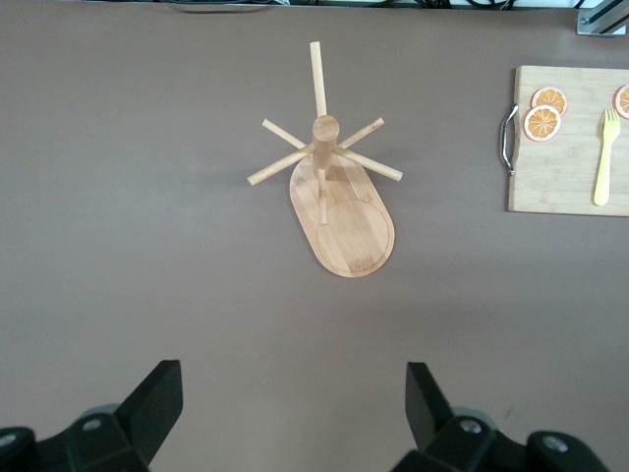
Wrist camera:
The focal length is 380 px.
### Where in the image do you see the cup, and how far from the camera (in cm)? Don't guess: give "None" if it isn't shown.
None

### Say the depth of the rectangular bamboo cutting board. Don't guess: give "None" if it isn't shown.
62.5 cm

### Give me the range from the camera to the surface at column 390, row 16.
62.5 cm

